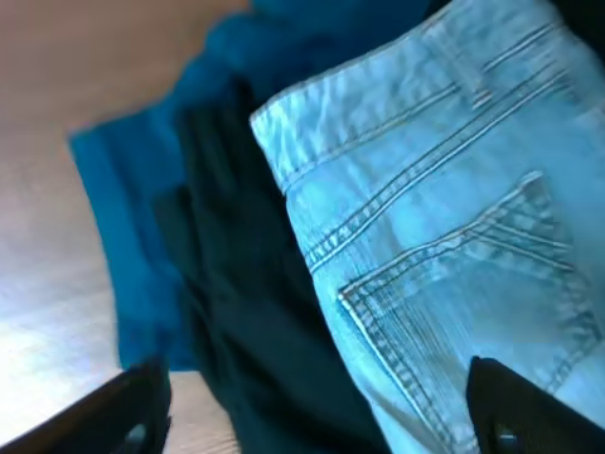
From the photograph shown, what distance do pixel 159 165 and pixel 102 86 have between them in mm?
81

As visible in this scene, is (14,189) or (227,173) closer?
(227,173)

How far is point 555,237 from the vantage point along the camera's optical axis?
0.218 metres

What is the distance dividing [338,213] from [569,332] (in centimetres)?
14.5

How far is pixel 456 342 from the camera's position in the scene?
0.697 feet

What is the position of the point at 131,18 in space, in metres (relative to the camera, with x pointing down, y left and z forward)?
(-0.152, 0.124, 0.303)

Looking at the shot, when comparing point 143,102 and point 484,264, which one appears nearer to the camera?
point 484,264

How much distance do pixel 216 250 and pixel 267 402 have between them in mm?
89

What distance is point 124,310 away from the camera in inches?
10.69

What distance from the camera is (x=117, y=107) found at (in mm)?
296

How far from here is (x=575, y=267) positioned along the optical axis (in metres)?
0.217

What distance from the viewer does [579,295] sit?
0.217 meters

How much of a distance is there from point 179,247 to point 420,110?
0.157m

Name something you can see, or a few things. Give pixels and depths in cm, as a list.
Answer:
- black garment [231, 290]: 22.6 cm
- blue cloth [130, 201]: 27.6 cm
- shorts [458, 252]: 21.6 cm

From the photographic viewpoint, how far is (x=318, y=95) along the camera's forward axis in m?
0.205

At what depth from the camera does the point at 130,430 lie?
0.256 ft

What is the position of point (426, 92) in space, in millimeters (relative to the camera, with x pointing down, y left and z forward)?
(-71, -66, 211)

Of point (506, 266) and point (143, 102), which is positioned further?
point (143, 102)
